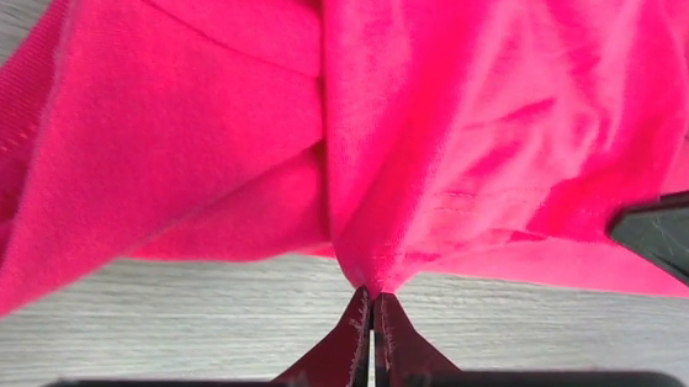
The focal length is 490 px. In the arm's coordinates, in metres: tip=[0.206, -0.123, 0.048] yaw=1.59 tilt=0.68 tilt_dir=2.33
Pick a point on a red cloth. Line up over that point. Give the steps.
Red cloth: at (397, 106)
Spot straight below the gripper: (328, 254)
Gap right in the image ≈ 0.020 m
Gap up in the image ≈ 0.054 m
Image right, in the arm's axes = (cos(yaw), sin(yaw)) = (cos(1.59), sin(1.59)) = (-0.019, 1.000)
Image up, in the arm's axes = (-sin(yaw), cos(yaw)) = (-1.000, -0.019)
Move = gap right × image right + gap up × image up = 0.020 × (-0.019, 1.000) + 0.054 × (-1.000, -0.019) = (-0.054, 0.019) m
Goal = tip + move = (0.206, -0.123) + (-0.054, 0.019) = (0.152, -0.104) m
Length of the move = √((-0.054)² + 0.019²) = 0.057 m
Lined up already (within 0.02 m)? 0.057 ≥ 0.02, so no
